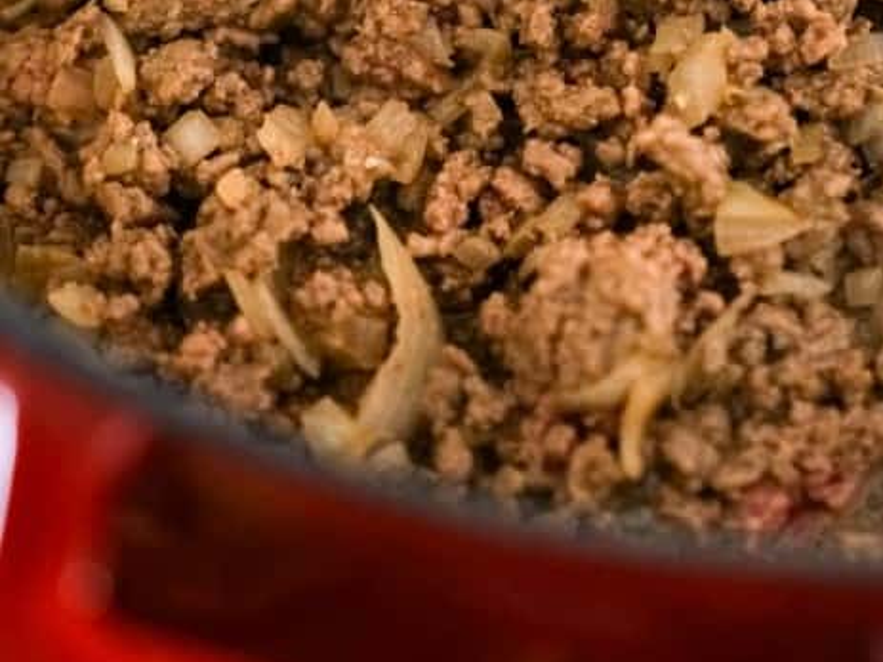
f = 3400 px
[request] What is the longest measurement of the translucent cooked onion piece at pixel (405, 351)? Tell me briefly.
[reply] My estimate is 3.5 centimeters.
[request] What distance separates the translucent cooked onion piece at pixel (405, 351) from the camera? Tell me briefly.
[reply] I'd estimate 54.0 centimeters.
